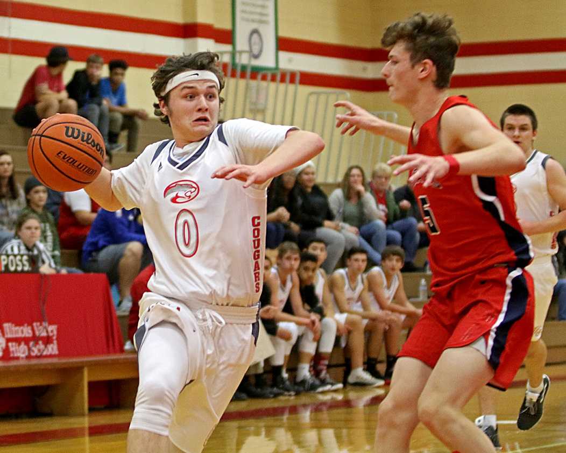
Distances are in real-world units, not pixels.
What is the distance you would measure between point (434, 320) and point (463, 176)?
2.05 ft

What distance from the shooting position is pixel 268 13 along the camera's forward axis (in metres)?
26.5

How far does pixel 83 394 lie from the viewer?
1438 cm

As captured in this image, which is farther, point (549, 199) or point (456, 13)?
point (456, 13)

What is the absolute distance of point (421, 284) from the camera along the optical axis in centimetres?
2224

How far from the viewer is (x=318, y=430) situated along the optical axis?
1248 centimetres

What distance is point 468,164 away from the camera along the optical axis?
6.21m

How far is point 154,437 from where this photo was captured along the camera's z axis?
21.2ft

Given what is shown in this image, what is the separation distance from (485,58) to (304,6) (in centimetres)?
332

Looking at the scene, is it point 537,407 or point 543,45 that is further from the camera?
point 543,45

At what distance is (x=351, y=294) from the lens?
18671 mm

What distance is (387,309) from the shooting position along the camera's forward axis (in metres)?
19.0

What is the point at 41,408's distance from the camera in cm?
1486

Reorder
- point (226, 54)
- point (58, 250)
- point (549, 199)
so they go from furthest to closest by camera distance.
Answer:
1. point (226, 54)
2. point (58, 250)
3. point (549, 199)

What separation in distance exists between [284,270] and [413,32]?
31.8ft

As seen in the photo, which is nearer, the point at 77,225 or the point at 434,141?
the point at 434,141

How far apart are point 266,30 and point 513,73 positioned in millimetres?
5186

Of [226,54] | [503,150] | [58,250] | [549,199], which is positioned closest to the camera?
[503,150]

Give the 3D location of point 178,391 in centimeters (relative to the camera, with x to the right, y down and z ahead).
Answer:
(-39, 62, 657)

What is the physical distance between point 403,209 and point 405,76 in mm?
15925

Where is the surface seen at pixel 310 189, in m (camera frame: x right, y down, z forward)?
(0.30, -0.42, 19.63)

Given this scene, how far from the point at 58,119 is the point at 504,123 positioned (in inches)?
176

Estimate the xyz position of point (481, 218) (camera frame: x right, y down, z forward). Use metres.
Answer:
(0.79, -0.03, 6.95)
